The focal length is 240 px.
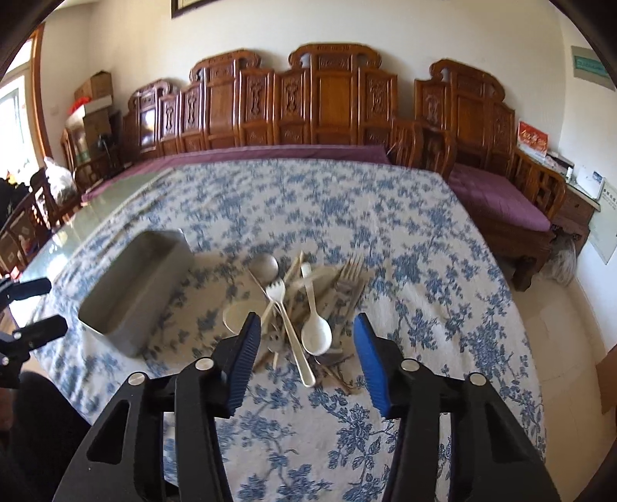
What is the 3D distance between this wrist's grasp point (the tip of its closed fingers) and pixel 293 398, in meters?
0.132

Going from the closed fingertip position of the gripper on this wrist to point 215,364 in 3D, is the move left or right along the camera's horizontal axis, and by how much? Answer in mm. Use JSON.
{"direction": "left", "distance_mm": 33}

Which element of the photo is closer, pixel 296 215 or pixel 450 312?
pixel 450 312

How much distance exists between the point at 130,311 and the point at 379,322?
12.11 inches

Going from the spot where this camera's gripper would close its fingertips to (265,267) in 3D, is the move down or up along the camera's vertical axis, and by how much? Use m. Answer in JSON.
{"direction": "up", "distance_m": 0.026}

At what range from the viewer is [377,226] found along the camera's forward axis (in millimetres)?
427

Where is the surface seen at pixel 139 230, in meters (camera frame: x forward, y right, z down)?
(0.460, -0.398, -0.071)

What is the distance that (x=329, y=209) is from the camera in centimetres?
47.4

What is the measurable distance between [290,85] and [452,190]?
1.045 m

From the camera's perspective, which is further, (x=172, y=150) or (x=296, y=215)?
(x=172, y=150)

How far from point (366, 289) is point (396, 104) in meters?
1.226

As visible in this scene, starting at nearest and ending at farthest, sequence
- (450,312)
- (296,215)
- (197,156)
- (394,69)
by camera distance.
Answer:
(450,312) → (296,215) → (394,69) → (197,156)

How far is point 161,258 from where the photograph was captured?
374 mm

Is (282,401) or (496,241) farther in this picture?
(496,241)

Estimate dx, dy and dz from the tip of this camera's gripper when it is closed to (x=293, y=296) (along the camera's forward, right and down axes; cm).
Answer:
(17.2, -1.9, 0.9)

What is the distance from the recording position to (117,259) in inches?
12.06

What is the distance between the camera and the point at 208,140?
4.374 ft

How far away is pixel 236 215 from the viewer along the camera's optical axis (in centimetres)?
46.8

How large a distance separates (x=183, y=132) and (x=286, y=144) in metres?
0.782

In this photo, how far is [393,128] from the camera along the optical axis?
1.070 m

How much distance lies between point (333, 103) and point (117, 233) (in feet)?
3.973

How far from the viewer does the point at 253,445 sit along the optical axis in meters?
0.173

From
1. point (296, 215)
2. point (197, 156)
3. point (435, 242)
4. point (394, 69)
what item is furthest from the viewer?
point (197, 156)

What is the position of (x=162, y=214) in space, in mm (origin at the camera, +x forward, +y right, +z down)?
(504, -358, -116)

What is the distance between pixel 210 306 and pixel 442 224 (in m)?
0.452

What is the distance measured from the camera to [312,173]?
618 mm

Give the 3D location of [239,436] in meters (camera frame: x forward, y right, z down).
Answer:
(0.178, -0.066, 0.171)
